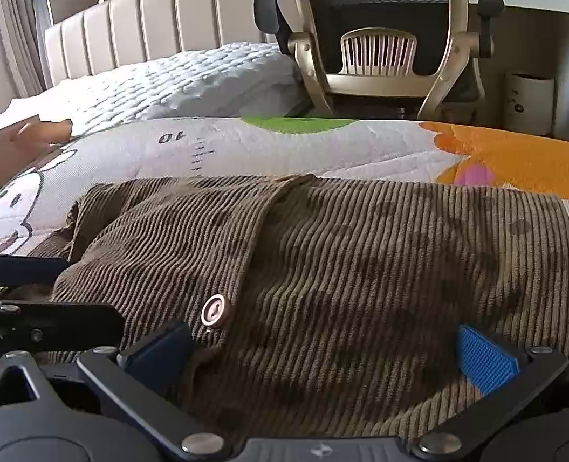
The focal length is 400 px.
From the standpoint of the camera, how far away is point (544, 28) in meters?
1.366

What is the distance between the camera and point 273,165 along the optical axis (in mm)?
318

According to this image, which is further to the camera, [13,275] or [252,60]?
[252,60]

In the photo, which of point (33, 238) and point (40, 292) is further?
point (33, 238)

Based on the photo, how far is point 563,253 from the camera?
14.1 centimetres

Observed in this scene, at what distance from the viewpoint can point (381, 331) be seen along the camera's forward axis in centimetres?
13.4

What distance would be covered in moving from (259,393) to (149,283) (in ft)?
0.198

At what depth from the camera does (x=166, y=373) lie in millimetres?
107

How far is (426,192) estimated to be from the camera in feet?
0.575

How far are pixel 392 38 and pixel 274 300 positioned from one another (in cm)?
92.9

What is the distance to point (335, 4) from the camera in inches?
36.34

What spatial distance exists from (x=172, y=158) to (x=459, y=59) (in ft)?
2.534

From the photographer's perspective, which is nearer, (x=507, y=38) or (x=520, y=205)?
(x=520, y=205)

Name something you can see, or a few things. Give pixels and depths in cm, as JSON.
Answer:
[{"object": "cream-framed office chair", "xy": [376, 1], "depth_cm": 87.2}]

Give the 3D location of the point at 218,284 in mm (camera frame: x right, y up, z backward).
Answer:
(-24, -19, -145)

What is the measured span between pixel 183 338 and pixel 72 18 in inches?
84.74

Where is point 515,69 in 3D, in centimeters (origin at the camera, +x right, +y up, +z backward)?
(103.4, 74.6, -152.4)

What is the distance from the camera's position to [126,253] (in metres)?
0.168
